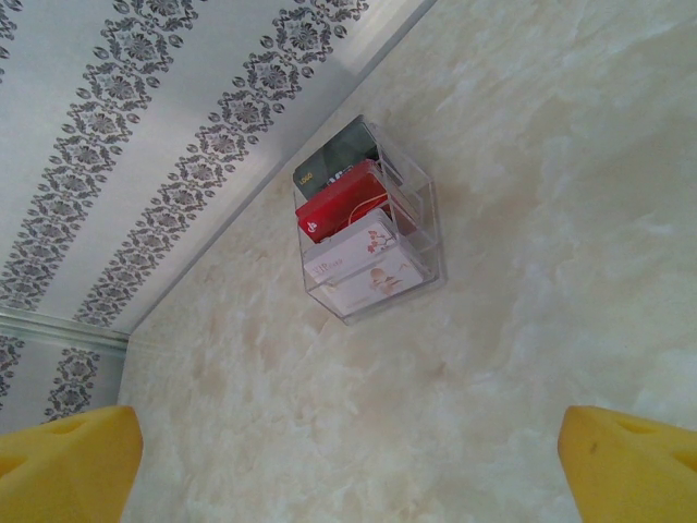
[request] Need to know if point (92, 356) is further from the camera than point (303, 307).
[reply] Yep
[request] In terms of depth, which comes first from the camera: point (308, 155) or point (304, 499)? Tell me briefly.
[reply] Should be point (304, 499).
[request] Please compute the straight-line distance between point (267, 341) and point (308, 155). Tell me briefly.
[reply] Straight line: 228 mm.
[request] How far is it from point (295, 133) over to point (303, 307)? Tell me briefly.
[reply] About 256 mm, straight-line.
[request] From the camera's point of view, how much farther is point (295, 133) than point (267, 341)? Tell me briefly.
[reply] Close to 104 mm.
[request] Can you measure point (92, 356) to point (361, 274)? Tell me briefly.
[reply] Looks like 799 mm.
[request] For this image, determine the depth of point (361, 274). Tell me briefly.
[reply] Close to 323 mm.
